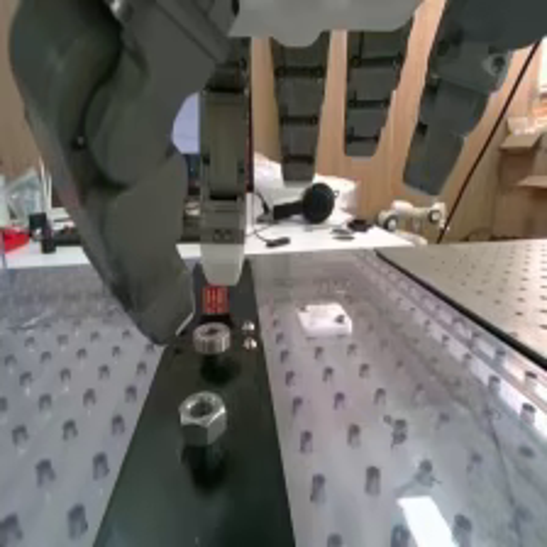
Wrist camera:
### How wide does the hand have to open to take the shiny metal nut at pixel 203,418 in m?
About 0.018 m

